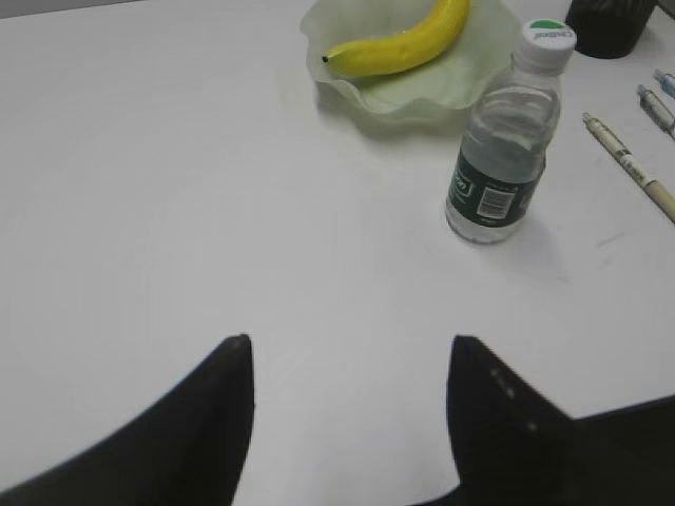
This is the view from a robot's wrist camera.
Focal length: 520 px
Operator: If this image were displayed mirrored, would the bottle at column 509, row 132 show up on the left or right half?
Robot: left
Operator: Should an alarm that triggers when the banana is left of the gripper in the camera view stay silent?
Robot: yes
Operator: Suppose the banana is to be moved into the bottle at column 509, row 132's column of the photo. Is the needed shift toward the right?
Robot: yes
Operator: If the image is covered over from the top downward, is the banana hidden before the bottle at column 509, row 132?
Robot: yes
